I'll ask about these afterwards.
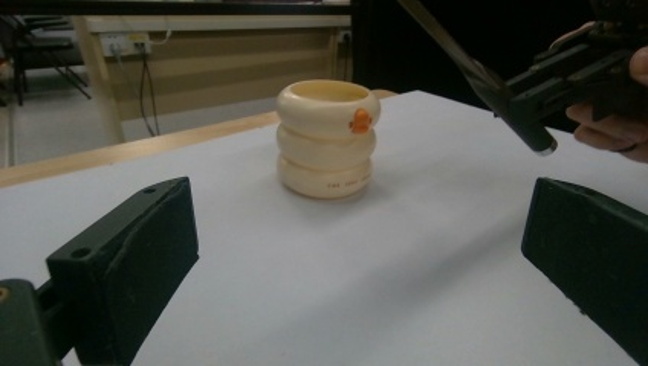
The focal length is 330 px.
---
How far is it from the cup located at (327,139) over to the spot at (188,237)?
22.7cm

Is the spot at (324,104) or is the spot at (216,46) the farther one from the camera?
The spot at (216,46)

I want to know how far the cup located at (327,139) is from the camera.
30.3cm

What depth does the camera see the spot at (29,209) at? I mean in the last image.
30.5cm

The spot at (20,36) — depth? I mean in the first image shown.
267.3cm

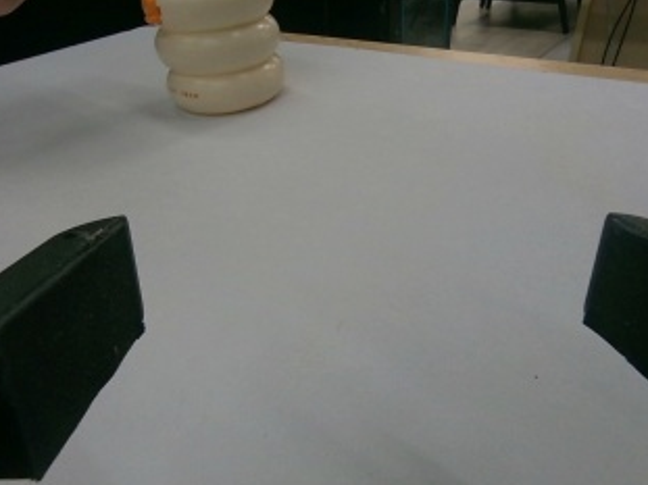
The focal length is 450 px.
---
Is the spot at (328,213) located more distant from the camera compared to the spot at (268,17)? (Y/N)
N

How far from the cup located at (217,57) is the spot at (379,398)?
29.1cm

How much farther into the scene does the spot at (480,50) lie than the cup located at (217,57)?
247.9cm

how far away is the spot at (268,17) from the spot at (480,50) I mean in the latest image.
286.1cm

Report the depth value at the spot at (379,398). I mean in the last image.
15.4cm

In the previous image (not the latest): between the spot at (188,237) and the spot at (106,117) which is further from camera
The spot at (106,117)

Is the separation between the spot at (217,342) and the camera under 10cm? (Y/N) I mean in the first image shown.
N

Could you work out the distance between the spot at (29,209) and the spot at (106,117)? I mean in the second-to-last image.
154.1cm

